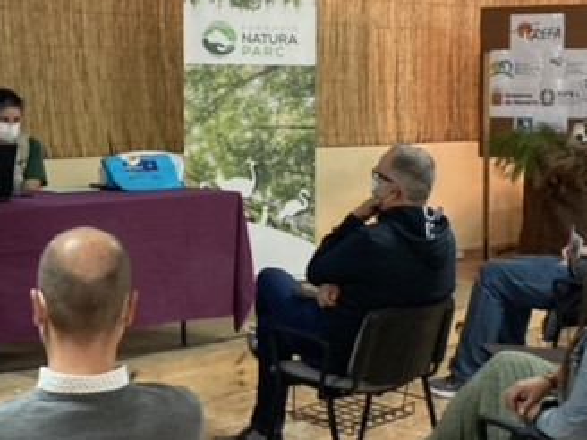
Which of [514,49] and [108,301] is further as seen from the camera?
[514,49]

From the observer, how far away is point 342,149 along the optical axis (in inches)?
356

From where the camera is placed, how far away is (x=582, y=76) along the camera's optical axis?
8.42 metres

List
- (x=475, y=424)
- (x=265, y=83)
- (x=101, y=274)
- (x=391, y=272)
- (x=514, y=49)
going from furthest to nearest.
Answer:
(x=514, y=49), (x=265, y=83), (x=391, y=272), (x=475, y=424), (x=101, y=274)

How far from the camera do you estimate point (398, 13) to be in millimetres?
9460

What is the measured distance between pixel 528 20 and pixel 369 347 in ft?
17.4

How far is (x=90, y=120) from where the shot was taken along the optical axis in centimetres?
759

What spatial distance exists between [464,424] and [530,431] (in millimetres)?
269

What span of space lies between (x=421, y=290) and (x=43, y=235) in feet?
5.72

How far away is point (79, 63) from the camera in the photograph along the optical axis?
7495 mm

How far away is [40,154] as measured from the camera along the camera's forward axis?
6017mm

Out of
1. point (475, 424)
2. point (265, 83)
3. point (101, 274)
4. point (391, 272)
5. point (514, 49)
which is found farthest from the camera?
point (514, 49)

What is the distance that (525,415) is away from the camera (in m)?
2.99

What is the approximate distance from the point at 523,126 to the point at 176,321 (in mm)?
3955

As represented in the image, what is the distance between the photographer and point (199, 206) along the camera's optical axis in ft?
18.0

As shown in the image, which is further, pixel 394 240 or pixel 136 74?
pixel 136 74

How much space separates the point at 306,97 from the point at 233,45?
56cm

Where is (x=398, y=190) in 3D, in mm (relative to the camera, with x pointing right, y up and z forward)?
(346, 98, 4047)

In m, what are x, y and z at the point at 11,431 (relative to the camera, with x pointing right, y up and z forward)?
(-0.44, -0.33, 1.93)

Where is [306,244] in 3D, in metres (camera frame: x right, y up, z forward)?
(0.08, -0.15, 7.61)

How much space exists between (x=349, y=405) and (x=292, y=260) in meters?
2.50

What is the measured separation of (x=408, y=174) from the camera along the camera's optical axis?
402 cm

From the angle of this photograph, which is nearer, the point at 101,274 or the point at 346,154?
the point at 101,274
